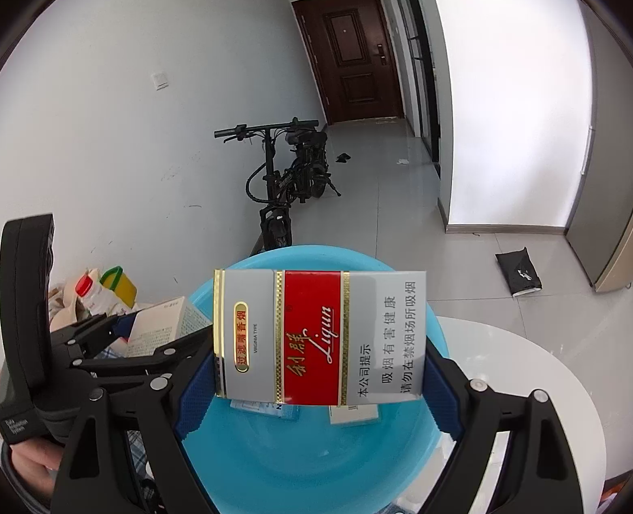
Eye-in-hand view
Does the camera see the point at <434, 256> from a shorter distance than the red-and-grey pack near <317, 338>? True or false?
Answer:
False.
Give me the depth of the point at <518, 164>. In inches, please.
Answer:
The camera is 37.2 in from the point at <518, 164>.
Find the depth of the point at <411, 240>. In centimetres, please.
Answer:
Maybe 142.4 cm.
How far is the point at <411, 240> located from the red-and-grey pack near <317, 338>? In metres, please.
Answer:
Straight line: 1.459 m.
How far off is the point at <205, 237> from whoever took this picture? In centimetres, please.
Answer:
That's 120.8 cm.
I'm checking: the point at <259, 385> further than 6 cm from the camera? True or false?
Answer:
True.
